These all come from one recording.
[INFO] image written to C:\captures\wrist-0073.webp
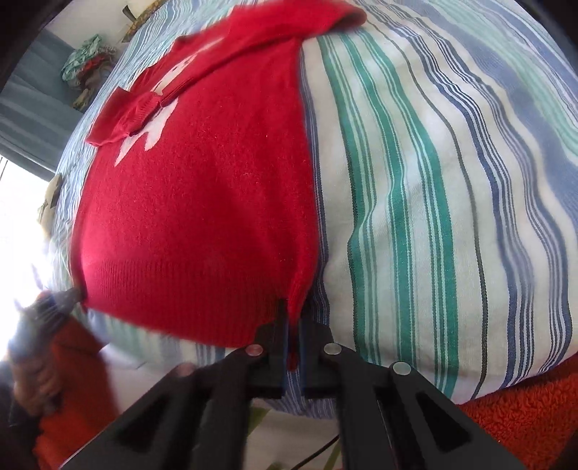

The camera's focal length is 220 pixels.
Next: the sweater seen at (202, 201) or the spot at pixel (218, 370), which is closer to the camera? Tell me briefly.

It's the spot at pixel (218, 370).

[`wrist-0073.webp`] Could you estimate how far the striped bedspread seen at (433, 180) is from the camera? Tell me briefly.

8.5 cm.

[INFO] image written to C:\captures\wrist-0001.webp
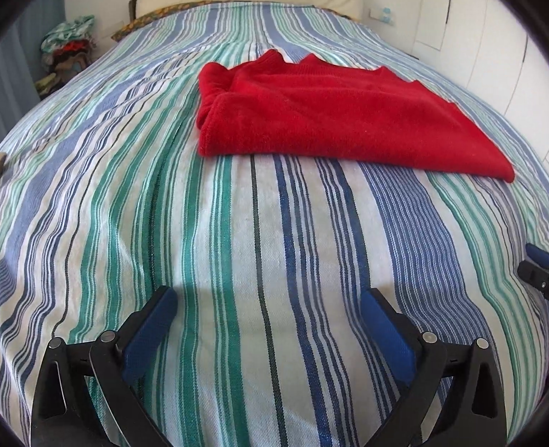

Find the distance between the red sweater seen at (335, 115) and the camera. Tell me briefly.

15.2 cm or so.

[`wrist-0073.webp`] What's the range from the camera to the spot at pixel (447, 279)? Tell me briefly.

7.4 cm or so.

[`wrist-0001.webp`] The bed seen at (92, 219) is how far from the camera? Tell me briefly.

That's 10.2 cm.

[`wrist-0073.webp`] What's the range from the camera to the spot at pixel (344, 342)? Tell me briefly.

It's 8.8 cm away.

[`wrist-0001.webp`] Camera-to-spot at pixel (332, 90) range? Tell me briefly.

Looks like 16.2 cm.

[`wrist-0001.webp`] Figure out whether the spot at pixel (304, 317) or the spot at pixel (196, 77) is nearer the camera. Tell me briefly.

I'd say the spot at pixel (304, 317).

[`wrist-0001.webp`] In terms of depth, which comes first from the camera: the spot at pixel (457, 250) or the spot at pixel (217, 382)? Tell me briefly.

The spot at pixel (217, 382) is closest.

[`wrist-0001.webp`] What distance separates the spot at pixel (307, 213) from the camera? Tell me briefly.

11.0 cm.

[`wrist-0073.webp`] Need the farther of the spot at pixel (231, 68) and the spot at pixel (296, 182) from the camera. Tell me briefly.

It would be the spot at pixel (231, 68).

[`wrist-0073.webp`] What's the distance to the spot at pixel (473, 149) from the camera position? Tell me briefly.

Looks like 8.0 cm.

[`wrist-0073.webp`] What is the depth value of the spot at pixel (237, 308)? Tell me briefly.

Its depth is about 10.8 cm.

